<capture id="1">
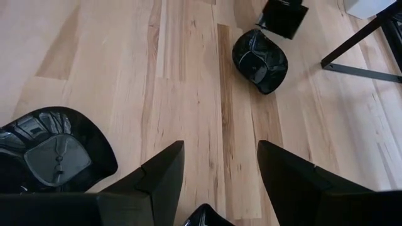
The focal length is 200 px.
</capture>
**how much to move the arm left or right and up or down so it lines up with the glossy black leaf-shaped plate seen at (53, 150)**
Left: 15.7 centimeters; down: 4.7 centimeters

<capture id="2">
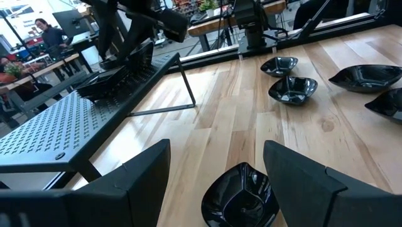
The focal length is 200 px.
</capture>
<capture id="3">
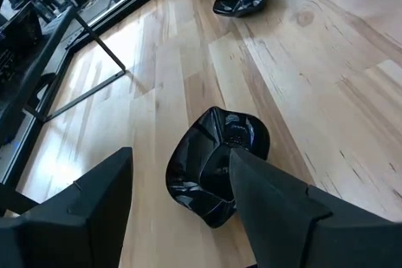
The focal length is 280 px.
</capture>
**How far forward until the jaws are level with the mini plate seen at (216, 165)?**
11.3 centimeters

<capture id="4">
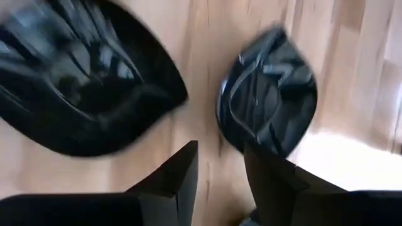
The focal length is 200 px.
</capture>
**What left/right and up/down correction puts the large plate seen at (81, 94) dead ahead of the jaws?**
Left: 8.1 centimeters; up: 2.5 centimeters

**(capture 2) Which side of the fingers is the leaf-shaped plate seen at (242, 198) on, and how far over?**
Right: 3.8 centimeters

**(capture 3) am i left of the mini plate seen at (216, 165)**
Yes

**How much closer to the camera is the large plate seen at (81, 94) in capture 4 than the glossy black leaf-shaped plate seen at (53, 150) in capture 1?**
8.0 centimeters

